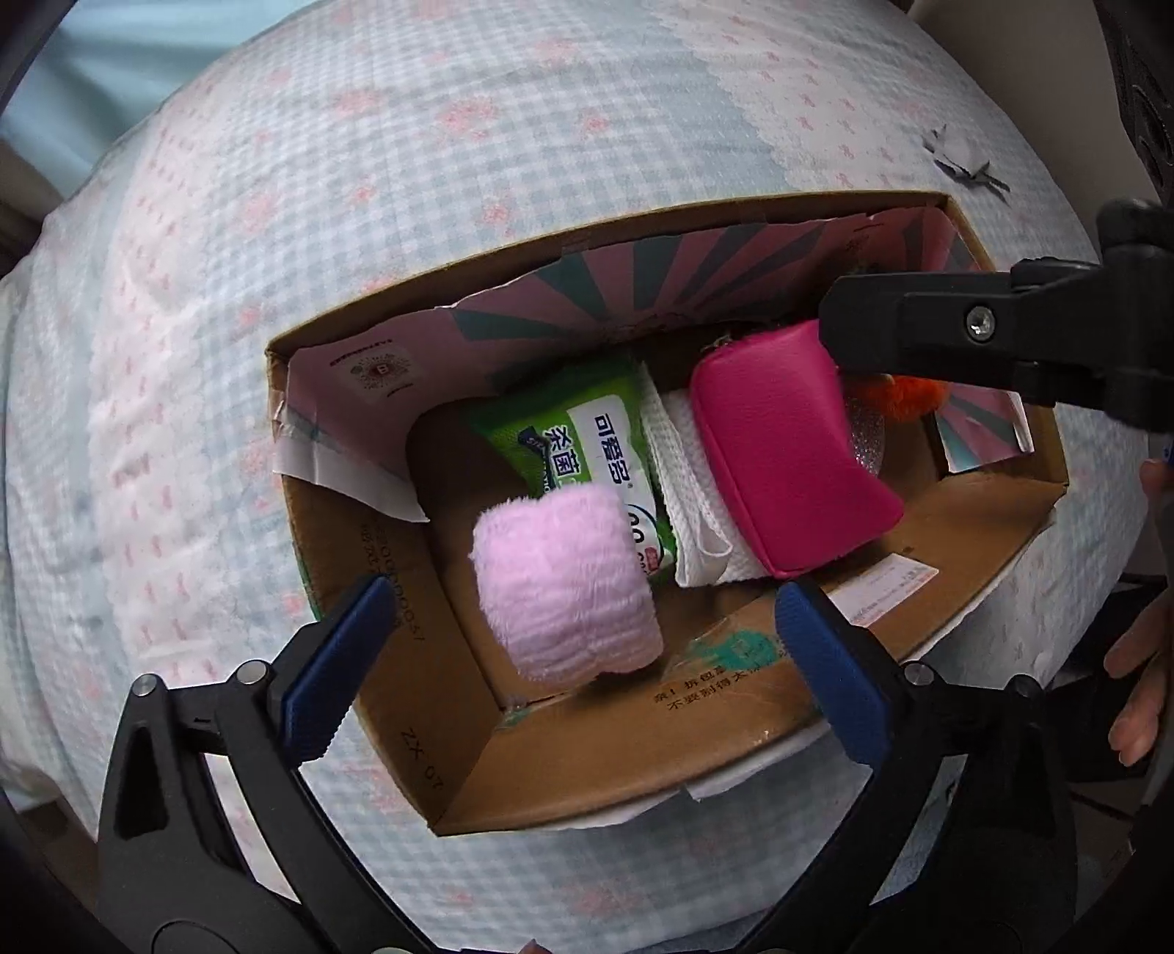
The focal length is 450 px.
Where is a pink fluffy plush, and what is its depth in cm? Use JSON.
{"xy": [564, 594], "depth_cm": 14.0}
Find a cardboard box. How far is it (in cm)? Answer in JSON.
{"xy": [478, 746], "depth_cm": 14.9}
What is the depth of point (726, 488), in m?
0.172
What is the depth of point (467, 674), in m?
0.176
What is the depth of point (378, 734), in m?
0.104
